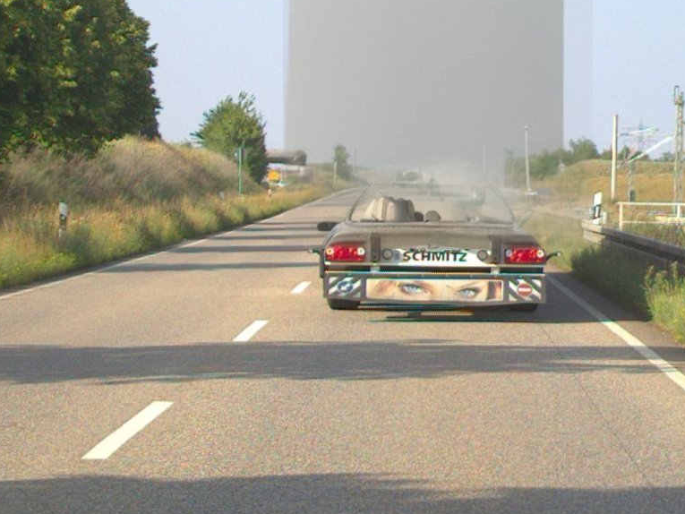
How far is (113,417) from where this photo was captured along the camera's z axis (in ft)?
62.8

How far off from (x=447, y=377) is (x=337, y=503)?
30.5 feet

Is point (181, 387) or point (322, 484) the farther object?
point (181, 387)

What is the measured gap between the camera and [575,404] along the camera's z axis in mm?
20705

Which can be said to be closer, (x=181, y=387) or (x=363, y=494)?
(x=363, y=494)

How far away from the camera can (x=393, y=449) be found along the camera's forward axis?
1729 centimetres

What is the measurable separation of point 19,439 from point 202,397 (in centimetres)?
353

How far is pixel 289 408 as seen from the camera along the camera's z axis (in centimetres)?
2001

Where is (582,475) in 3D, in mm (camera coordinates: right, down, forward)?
(1245, 1123, 15887)

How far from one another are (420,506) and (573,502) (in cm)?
79

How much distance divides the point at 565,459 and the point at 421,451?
0.87 meters

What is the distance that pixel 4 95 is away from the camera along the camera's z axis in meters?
64.6

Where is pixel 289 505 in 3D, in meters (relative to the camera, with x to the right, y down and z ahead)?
(-0.24, 1.14, 14.24)

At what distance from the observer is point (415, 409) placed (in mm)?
20129

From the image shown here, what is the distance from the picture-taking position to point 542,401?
2108cm

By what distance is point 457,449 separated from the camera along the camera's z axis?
17321 millimetres

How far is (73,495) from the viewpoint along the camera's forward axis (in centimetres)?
1455

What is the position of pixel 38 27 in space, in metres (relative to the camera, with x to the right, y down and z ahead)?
(-6.18, -4.65, 62.66)

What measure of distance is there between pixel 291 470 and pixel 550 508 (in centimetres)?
208

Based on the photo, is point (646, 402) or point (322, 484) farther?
point (646, 402)

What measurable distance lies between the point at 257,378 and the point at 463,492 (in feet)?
26.6
